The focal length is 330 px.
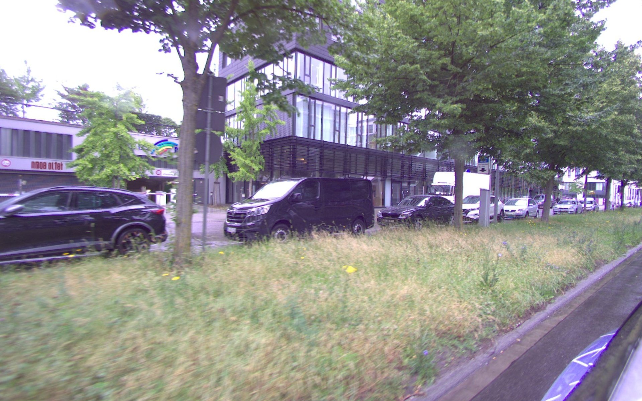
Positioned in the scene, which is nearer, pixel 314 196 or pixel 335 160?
pixel 314 196

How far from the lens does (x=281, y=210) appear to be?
8716 millimetres

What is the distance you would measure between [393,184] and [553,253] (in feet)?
80.9

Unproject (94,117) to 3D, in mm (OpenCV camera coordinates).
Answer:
(-13808, -4720, 20638)

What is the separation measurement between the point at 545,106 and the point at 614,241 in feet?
14.1

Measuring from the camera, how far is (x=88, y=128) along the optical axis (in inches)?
810

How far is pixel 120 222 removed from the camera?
691 centimetres

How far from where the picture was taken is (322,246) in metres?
7.07

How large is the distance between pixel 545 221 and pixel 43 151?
3120 cm

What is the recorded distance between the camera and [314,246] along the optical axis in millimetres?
7263

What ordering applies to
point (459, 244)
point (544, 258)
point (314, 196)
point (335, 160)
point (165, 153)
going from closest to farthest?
point (165, 153) → point (544, 258) → point (459, 244) → point (314, 196) → point (335, 160)

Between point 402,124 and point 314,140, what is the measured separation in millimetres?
15841

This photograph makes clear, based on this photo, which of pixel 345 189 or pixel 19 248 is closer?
pixel 19 248

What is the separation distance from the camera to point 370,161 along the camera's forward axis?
89.8 feet

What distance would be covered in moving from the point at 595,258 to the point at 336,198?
6.45 m

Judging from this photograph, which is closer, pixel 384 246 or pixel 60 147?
pixel 384 246

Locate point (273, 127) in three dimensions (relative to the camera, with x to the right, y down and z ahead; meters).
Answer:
(-2.82, -4.38, 21.68)

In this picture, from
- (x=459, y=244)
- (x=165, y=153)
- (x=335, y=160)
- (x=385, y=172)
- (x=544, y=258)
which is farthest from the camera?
(x=385, y=172)

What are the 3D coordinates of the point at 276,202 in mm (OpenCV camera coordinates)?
(-1074, 134, 8727)

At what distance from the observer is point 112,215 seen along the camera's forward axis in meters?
6.85

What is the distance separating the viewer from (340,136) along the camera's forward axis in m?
26.8

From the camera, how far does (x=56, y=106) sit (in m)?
28.4

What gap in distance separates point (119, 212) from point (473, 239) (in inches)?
321
